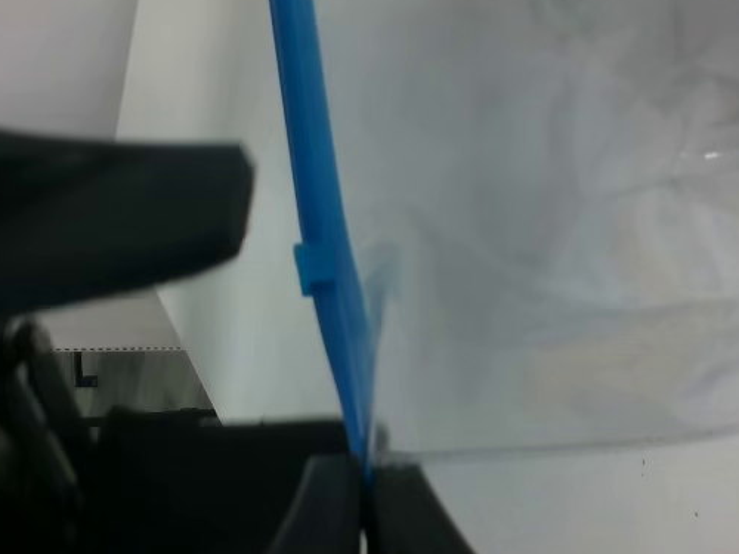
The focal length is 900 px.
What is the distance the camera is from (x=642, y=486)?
0.889 feet

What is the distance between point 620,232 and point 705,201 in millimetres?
30

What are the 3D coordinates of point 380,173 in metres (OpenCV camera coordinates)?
(0.005, -0.045, 0.393)

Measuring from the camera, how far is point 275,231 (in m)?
0.488

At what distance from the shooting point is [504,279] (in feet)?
1.054

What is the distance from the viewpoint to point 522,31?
31.9 centimetres

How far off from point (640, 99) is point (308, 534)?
0.215 meters

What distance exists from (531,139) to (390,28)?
0.107 metres

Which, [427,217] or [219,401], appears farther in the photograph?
[219,401]

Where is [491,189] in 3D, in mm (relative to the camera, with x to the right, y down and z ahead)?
(44, -32, 331)

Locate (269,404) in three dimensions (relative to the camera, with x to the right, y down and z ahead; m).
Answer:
(-0.055, 0.070, 0.495)

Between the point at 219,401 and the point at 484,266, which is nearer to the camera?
the point at 484,266

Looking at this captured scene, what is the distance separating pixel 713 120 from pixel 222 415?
1.236 ft

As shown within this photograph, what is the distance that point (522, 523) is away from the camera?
31.3 cm

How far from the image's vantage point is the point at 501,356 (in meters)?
0.322

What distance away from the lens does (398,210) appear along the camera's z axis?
1.245ft

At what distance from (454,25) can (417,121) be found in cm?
4.1

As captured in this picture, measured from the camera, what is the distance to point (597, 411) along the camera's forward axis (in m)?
0.283

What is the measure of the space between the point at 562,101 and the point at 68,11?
0.555m

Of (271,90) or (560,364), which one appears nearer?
(560,364)

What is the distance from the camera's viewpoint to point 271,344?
0.493 meters
